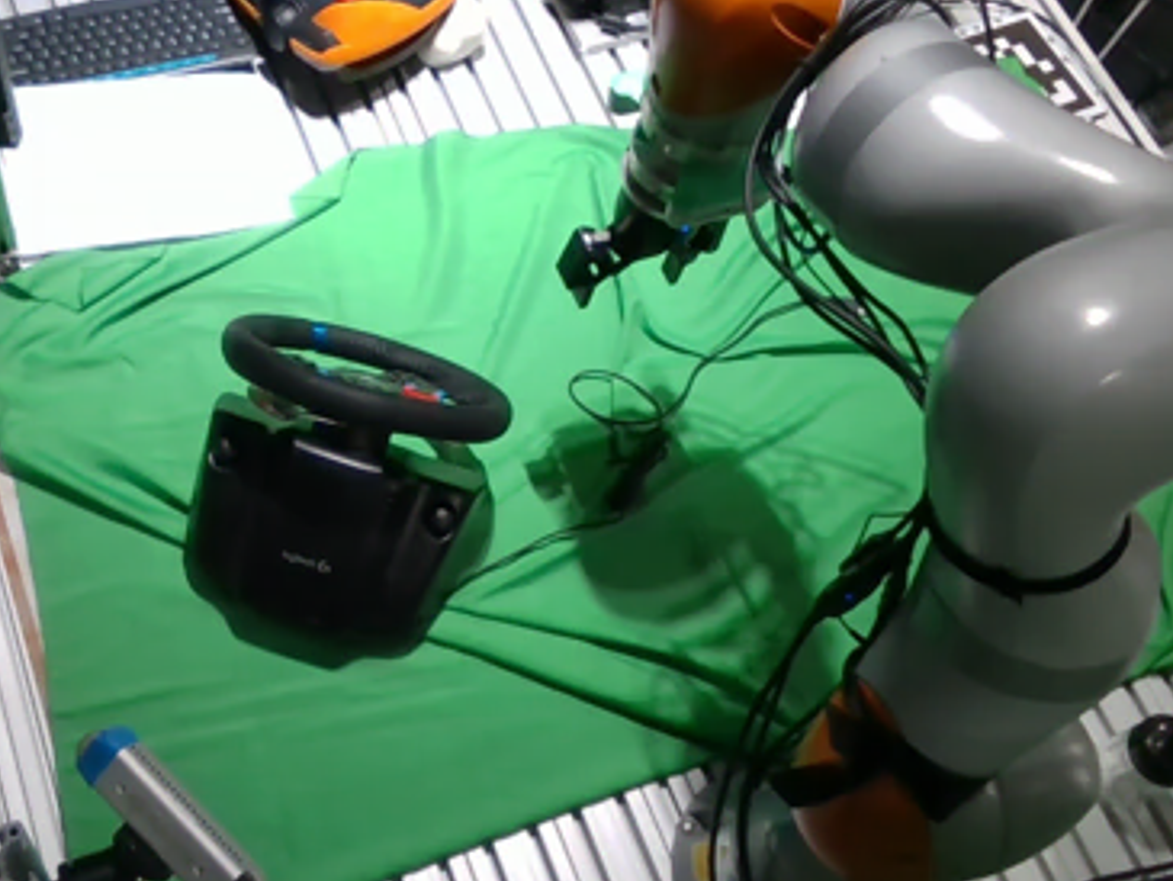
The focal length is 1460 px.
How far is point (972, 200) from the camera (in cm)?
81.9
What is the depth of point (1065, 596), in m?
0.795
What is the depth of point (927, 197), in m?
0.827
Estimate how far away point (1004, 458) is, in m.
0.727
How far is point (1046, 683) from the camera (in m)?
0.851
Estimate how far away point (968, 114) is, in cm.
82.3
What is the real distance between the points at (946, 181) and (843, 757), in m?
0.375
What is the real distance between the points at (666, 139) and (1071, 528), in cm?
47.6
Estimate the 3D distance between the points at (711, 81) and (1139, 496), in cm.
42.2
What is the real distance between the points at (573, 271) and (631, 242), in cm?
5.8
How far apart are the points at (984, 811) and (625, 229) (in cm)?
54.7
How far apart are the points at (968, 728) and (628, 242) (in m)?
0.520
